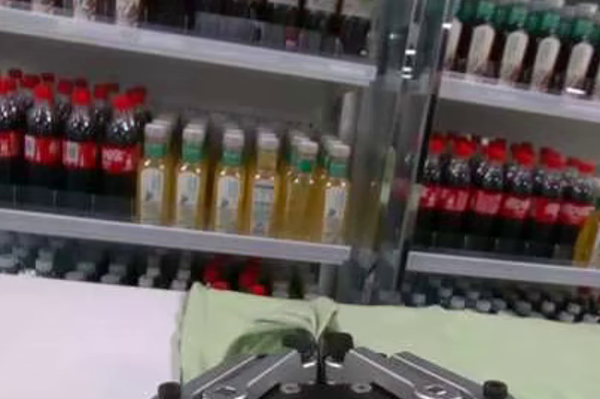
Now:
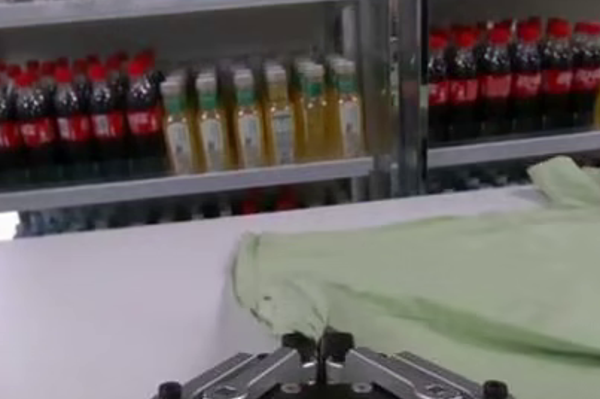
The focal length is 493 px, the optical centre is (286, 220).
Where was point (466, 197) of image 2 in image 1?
[454, 321]
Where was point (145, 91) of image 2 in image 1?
[127, 128]
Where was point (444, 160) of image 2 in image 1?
[422, 265]
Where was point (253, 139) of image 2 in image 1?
[231, 202]
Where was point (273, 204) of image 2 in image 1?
[236, 276]
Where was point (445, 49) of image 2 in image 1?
[442, 155]
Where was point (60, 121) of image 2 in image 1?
[27, 138]
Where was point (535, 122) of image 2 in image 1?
[516, 246]
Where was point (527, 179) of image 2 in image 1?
[499, 300]
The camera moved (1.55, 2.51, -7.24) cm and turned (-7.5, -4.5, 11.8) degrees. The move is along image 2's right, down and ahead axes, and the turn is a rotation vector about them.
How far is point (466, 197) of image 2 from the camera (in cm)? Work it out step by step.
Match in image 1: (454, 321)
Lens distortion: small
Corrected for the turn = (454, 321) rotated by (7.5, 4.5, -11.8) degrees = (507, 217)
Parallax in x = 507 - 466 = 41 px
Pixels from centre = 507 - 286 = 221 px
Depth = (focal length · move right - pixels from centre · move ahead) / parallax = (493 · 1.55 - 221 · (-7.24)) / 41 = (764.15 - (-1600.04)) / 41 = 2364.19 / 41 = 57.7 cm
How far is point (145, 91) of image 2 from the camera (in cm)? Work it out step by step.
Match in image 1: (127, 128)
Lens distortion: small
Corrected for the turn = (127, 128) rotated by (7.5, 4.5, -11.8) degrees = (143, 94)
Parallax in y = 94 - 91 = 3 px, too small to triangulate
Estimated depth ≈ 98.6 cm
